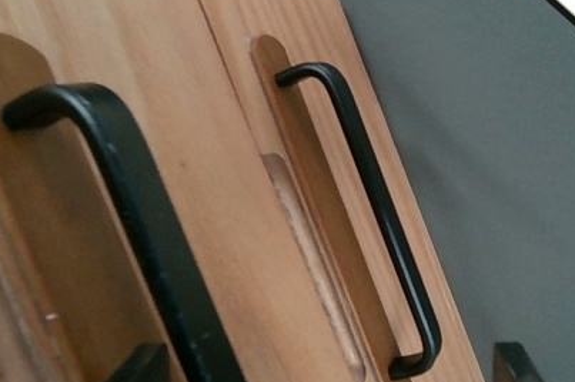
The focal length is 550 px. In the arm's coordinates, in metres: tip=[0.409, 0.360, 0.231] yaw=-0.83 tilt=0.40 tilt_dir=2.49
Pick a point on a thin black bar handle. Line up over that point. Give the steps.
Thin black bar handle: at (405, 367)
Where the gripper would land: (486, 172)
Offset right in the picture ≈ -0.016 m
Offset up in the picture ≈ -0.077 m
Picture right, in the arm's axes = (cos(yaw), sin(yaw)) = (cos(-0.83), sin(-0.83)) = (0.675, -0.738)
Picture up, in the arm's axes = (-sin(yaw), cos(yaw)) = (0.738, 0.675)
Move = offset right * picture right + offset up * picture up = -0.016 * (0.675, -0.738) + (-0.077) * (0.738, 0.675) = (-0.068, -0.040) m
Target = tip + move = (0.409, 0.360) + (-0.068, -0.040) = (0.341, 0.320) m
Length of the move = sqrt((-0.068)^2 + (-0.040)^2) = 0.079 m
Lined up before moving (within 0.02 m)? 0.079 >= 0.02, so no
